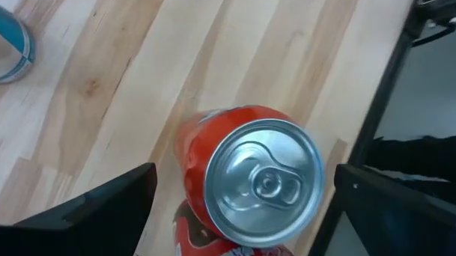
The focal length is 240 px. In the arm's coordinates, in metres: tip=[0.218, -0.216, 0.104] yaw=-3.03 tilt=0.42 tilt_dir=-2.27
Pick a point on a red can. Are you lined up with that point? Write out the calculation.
Red can: at (252, 174)
Spot straight below the gripper: (246, 174)
Offset right in the picture ≈ -0.003 m
Offset up in the picture ≈ 0.003 m
Picture right, in the arm's axes = (cos(yaw), sin(yaw)) = (cos(-3.03), sin(-3.03)) = (-0.994, -0.111)
Picture up, in the arm's axes = (-sin(yaw), cos(yaw)) = (0.111, -0.994)
Move = offset right × picture right + offset up × picture up = -0.003 × (-0.994, -0.111) + 0.003 × (0.111, -0.994) = (0.003, -0.003) m
New position = tip + move = (0.218, -0.216) + (0.003, -0.003) = (0.221, -0.219) m
Distance to move = √(0.003² + (-0.003)²) = 0.004 m
Lined up (within 0.02 m)? 0.004 < 0.02, so yes
